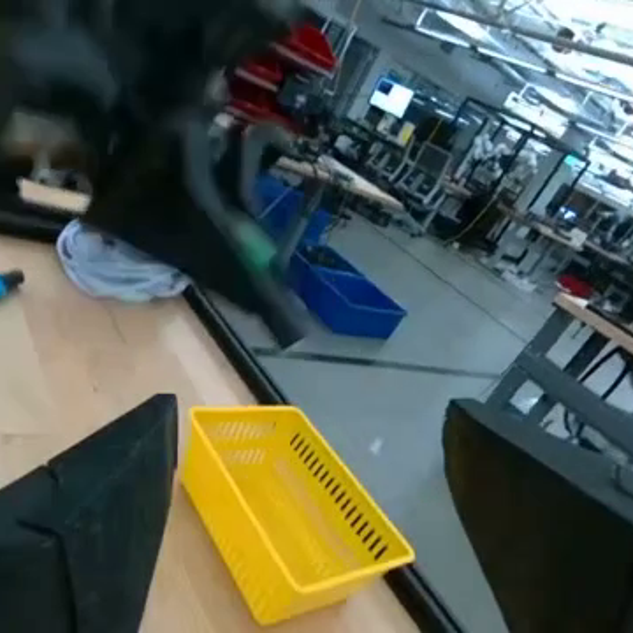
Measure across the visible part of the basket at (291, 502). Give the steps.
True size ~ 11.6 cm
Edges: (209, 537), (343, 463)
Size in the image = sqrt((343 - 209)**2 + (537 - 463)**2) = 153 px
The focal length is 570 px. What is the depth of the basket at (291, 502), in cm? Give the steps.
Depth = focal length * true size / size in the image = 570 * 11.6 / 153 = 43.2 cm
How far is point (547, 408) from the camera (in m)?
2.853
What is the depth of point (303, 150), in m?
2.957
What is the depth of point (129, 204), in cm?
21.2
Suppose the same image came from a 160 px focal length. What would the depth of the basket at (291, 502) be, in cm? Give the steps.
Depth = focal length * true size / size in the image = 160 * 11.6 / 153 = 12.1 cm
